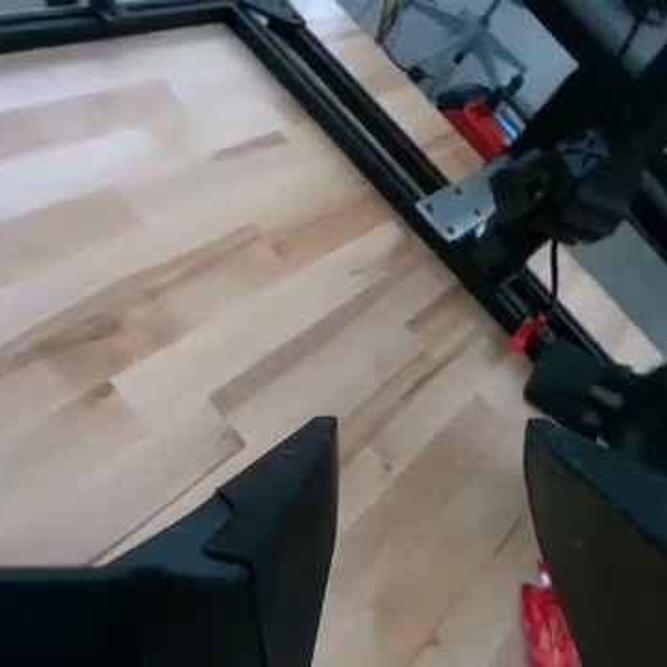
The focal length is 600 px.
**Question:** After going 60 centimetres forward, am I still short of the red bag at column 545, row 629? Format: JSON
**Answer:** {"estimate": false}

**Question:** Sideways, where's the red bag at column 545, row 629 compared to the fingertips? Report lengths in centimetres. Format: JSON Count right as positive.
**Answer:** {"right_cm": 11.0}

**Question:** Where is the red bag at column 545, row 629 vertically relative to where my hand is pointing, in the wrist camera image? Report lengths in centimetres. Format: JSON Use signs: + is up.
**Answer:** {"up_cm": -29.0}

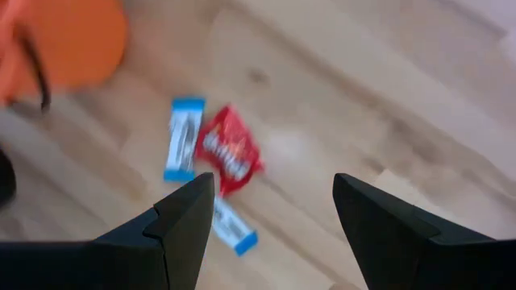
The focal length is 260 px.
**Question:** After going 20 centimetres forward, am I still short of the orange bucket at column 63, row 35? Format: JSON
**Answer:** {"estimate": false}

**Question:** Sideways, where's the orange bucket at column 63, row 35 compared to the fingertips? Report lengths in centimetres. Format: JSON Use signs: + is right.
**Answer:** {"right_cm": -15.1}

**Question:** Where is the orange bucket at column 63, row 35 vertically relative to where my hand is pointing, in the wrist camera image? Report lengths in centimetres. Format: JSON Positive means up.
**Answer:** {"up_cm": 6.3}

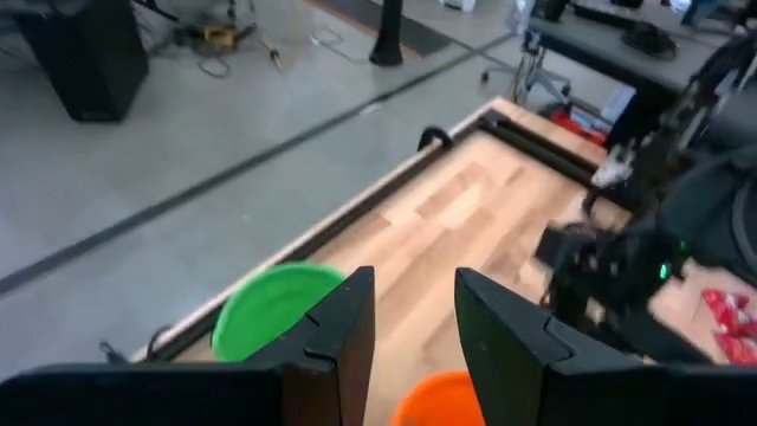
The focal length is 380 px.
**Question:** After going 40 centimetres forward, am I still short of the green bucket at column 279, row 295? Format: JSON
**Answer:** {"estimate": false}

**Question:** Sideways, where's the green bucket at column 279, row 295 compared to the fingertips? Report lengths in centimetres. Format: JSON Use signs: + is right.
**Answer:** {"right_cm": -13.7}

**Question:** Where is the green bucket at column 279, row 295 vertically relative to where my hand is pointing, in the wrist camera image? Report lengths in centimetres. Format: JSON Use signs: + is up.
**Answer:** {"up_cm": -19.7}

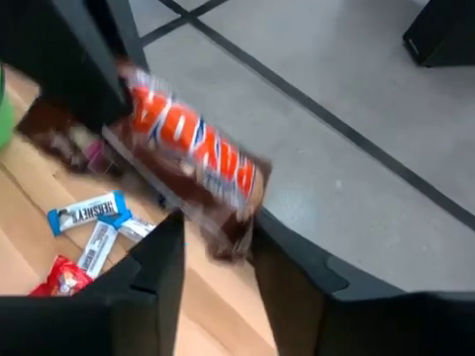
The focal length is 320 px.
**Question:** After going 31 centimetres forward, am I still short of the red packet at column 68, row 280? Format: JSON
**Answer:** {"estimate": false}

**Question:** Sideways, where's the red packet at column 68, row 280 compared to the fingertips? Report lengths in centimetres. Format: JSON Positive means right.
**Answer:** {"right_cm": -15.0}

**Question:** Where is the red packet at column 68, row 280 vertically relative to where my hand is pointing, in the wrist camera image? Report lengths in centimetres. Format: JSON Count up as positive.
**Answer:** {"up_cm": -17.5}

